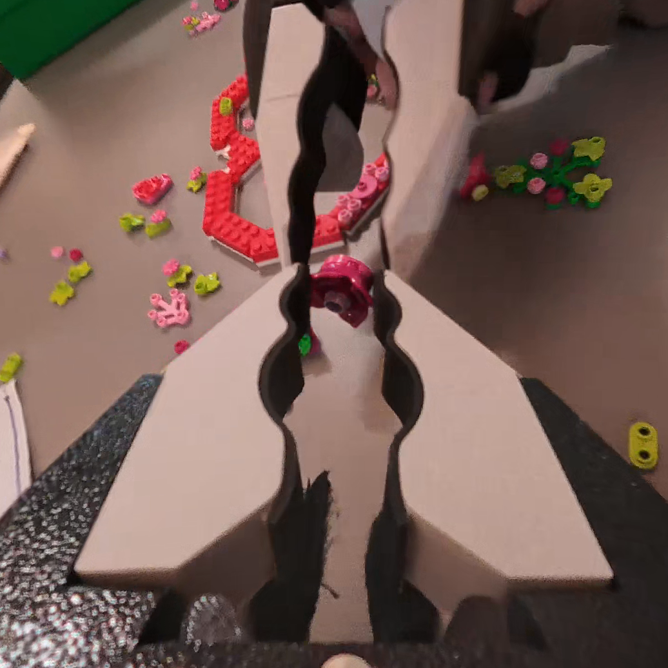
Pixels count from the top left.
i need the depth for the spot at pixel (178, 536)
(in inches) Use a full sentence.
The camera is separated from the spot at pixel (178, 536) by 2.7in.
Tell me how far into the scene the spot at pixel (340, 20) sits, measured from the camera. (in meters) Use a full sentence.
From the lens, the spot at pixel (340, 20) is about 0.200m away.
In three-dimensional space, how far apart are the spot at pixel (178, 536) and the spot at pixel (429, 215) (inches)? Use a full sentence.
As the crow flies, the spot at pixel (178, 536) to the spot at pixel (429, 215) is 5.0in.
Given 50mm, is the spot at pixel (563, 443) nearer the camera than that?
no
